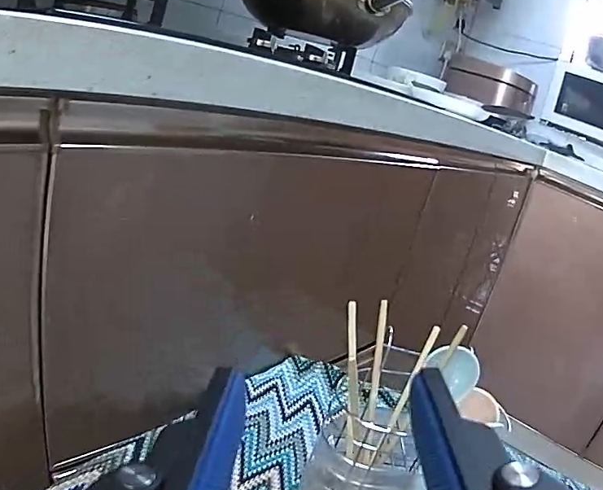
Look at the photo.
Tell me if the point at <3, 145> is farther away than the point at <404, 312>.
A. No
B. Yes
A. No
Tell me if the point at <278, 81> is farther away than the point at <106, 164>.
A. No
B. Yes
B. Yes
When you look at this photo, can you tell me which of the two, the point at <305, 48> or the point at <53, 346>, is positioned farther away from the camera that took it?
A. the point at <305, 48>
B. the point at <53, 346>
A. the point at <305, 48>
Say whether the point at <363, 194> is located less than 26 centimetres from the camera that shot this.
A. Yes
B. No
B. No
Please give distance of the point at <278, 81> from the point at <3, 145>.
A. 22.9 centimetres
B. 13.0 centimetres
A. 22.9 centimetres
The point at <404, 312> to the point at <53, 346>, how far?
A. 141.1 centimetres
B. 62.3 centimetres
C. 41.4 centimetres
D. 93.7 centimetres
B. 62.3 centimetres
